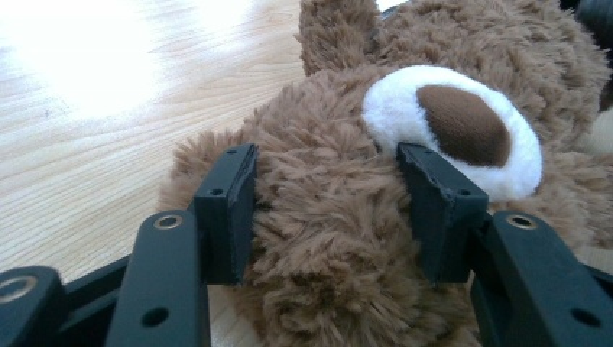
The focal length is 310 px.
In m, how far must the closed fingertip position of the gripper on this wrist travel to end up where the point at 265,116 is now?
0.04

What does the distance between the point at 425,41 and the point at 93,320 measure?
172 millimetres

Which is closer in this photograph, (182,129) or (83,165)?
(83,165)

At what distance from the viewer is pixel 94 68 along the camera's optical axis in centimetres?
21.9

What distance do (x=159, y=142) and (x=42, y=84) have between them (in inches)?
3.48

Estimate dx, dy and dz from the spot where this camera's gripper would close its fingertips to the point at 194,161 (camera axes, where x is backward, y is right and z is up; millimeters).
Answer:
(-10, -53, 7)

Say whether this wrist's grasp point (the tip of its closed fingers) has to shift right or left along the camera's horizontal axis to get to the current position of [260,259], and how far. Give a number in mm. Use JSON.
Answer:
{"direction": "left", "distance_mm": 23}

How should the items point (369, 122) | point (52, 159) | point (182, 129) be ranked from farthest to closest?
point (182, 129)
point (52, 159)
point (369, 122)

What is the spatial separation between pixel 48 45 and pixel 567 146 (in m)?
0.33

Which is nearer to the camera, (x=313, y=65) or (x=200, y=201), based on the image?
(x=200, y=201)

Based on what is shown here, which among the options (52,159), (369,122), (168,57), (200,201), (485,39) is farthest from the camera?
(168,57)

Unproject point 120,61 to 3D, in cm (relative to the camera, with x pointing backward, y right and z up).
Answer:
(-22.9, -13.7, 8.3)

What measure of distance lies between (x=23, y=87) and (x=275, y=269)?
0.708ft

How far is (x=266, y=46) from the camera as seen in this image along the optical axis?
0.923 ft

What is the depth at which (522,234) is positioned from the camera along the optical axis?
6.4cm

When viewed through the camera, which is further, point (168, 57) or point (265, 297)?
point (168, 57)

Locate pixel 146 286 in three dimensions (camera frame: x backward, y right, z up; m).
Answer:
(-0.055, -0.028, -0.020)

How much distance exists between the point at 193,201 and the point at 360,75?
0.290 ft

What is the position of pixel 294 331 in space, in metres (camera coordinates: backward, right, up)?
(-0.088, -0.004, -0.044)

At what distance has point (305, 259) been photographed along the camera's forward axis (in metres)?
0.09

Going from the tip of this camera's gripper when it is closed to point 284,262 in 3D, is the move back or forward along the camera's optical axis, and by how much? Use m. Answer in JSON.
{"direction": "back", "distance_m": 0.024}

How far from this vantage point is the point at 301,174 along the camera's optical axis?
0.323 ft

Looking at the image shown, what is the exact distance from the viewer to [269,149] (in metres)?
0.11

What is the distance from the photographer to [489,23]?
0.512 feet

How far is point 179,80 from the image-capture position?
0.23m

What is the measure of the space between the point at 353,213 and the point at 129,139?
6.23 inches

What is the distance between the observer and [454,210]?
7.3cm
